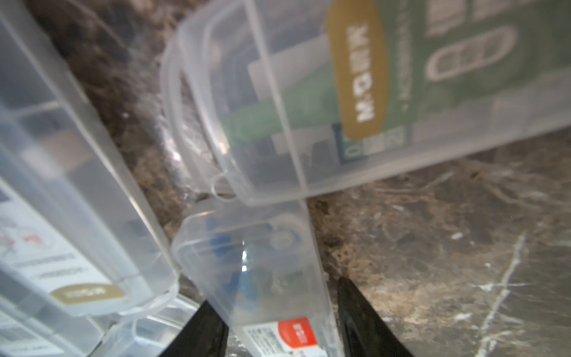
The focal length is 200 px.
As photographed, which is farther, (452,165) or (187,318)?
(187,318)

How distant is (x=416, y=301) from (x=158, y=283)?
4.78 inches

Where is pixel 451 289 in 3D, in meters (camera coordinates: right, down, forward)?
(0.084, 0.052, 0.100)

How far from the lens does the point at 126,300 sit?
67mm

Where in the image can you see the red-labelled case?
[262, 262]

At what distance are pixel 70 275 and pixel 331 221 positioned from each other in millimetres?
84

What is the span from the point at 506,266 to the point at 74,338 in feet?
0.643

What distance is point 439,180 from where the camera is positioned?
0.068 meters

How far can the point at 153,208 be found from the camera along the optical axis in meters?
0.072

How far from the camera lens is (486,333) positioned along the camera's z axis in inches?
4.93

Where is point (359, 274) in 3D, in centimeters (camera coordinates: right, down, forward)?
(3.5, 4.2, 9.3)

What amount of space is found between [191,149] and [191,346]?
5.6 cm

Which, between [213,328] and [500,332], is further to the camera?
[500,332]

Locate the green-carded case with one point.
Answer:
(402,93)

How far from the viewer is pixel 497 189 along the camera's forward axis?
70 mm

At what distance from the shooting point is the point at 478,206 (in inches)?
2.92

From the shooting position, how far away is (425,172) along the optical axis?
6.6 cm

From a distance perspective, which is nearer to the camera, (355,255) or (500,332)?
(355,255)

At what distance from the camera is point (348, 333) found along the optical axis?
3.26 inches
